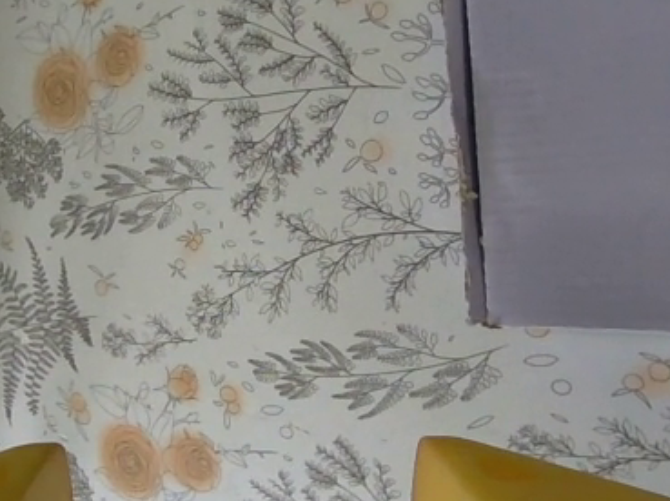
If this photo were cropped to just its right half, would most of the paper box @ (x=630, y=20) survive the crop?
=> Yes.
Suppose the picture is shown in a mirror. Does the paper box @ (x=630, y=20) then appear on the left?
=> Yes.
